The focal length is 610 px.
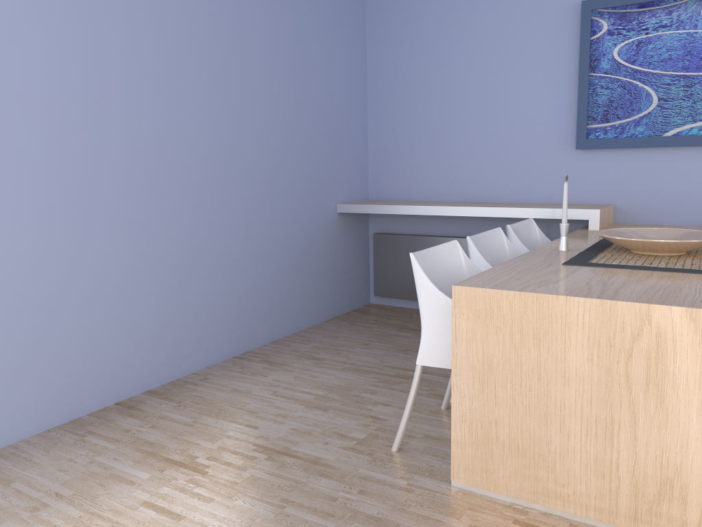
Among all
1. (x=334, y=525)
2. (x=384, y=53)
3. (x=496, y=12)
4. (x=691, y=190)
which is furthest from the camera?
(x=384, y=53)

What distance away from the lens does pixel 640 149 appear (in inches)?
148

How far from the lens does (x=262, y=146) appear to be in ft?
12.3

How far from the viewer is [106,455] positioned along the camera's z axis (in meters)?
2.42

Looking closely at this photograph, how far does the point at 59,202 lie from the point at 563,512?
2.32 metres

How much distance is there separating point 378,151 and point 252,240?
1505 mm

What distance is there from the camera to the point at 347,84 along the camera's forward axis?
449 cm

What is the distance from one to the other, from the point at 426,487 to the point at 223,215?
6.54 ft

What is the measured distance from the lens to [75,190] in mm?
2704

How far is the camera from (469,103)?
4306 millimetres

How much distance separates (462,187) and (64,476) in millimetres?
3162

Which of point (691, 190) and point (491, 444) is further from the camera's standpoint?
point (691, 190)

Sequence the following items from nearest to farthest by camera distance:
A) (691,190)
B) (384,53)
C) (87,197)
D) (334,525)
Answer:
(334,525), (87,197), (691,190), (384,53)

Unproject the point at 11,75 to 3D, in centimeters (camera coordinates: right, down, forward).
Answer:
(-136, -75, 244)

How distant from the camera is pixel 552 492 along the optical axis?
195 cm

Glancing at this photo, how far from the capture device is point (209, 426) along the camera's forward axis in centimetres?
267

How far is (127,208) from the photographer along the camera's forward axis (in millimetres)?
2939

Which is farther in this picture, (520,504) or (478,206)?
(478,206)

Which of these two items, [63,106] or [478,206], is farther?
[478,206]

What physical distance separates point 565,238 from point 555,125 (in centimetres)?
154

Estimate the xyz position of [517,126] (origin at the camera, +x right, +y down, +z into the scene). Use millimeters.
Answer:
(1135, -933, 4150)

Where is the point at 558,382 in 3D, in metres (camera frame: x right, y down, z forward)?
(0.64, 0.37, 1.88)

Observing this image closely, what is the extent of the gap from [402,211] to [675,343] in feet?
8.62
